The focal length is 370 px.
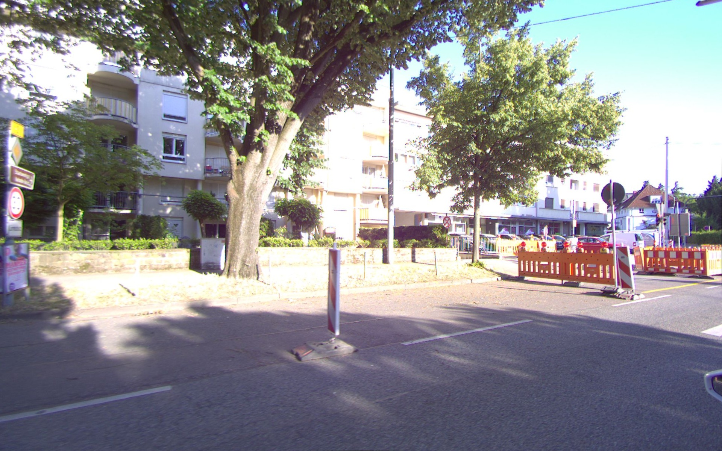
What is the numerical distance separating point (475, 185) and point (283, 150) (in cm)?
824

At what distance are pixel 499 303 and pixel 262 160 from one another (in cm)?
701

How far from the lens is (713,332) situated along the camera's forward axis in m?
5.89

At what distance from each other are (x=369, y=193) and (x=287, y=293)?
82.3 ft

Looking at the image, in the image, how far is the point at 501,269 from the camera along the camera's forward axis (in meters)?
15.1

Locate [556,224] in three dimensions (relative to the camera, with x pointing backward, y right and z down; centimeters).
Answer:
(-4933, 2565, -48)

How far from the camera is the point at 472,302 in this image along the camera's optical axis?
27.5 feet

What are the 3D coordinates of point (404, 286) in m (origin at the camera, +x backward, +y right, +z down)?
(-11.30, 1.24, 1.72)

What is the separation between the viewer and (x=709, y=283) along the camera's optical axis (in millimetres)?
11702

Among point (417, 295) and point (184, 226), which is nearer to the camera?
point (417, 295)

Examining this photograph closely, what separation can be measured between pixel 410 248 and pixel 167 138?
19.6 m

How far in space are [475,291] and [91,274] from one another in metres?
11.1

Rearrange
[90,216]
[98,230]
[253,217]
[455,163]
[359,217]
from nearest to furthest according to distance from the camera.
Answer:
[253,217]
[455,163]
[98,230]
[90,216]
[359,217]

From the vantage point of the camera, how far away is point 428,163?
566 inches

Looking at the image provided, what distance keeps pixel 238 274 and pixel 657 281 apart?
44.0 ft

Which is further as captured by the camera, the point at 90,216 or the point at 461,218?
the point at 461,218

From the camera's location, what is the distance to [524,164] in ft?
57.2

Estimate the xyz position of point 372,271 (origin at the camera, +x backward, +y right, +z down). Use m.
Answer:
(-13.09, 0.30, 1.47)

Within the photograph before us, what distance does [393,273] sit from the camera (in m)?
12.7

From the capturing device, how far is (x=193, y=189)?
22.4 m

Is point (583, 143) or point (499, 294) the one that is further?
point (583, 143)

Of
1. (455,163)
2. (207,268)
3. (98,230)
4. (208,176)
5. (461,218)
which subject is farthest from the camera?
(461,218)

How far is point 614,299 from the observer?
357 inches
